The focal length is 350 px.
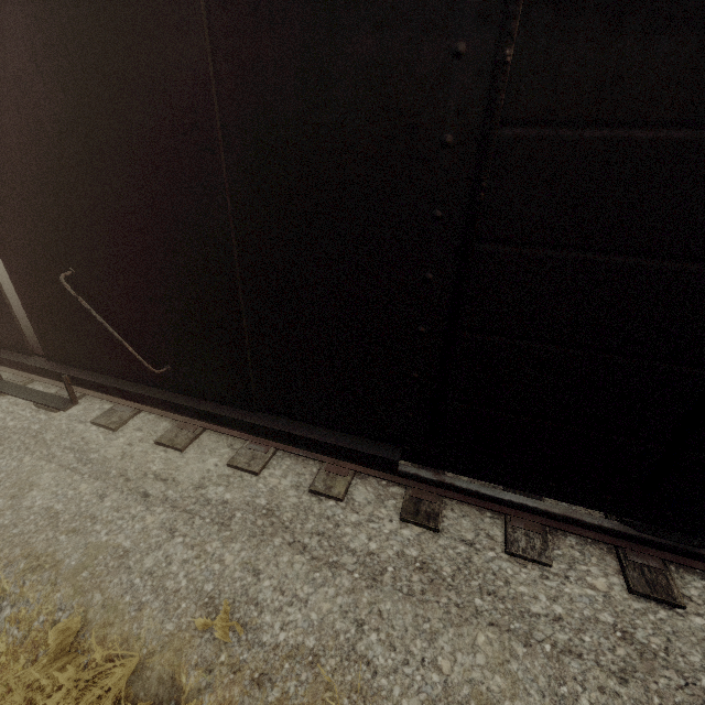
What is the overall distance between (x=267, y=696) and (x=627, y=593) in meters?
3.01

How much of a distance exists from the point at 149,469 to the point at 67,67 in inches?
144

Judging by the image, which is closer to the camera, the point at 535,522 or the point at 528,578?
the point at 528,578

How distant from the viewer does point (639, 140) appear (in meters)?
1.47

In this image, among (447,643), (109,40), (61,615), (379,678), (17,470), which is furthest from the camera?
(17,470)

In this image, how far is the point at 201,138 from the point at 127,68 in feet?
1.75

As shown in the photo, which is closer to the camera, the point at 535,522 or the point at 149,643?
the point at 149,643

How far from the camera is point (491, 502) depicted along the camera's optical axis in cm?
363

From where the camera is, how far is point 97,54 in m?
1.99

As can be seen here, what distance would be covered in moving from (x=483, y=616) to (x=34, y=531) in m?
4.26

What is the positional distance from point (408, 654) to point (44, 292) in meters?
4.24

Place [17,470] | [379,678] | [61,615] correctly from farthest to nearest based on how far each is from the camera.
[17,470] > [61,615] > [379,678]

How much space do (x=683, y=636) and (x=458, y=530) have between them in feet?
5.75

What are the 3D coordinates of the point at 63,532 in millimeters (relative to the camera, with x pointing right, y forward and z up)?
(-2841, 3463, -1769)

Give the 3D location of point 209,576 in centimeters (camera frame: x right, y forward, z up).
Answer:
(-127, 315, -200)

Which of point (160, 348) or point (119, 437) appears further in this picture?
point (119, 437)

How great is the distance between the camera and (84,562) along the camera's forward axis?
3.23 meters

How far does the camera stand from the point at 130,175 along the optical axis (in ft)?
7.50

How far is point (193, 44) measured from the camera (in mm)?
1813

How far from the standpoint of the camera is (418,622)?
288 centimetres

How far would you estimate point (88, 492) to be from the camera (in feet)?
12.7

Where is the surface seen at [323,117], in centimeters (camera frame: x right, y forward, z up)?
(-15, 180, 120)

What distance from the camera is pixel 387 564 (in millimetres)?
3215
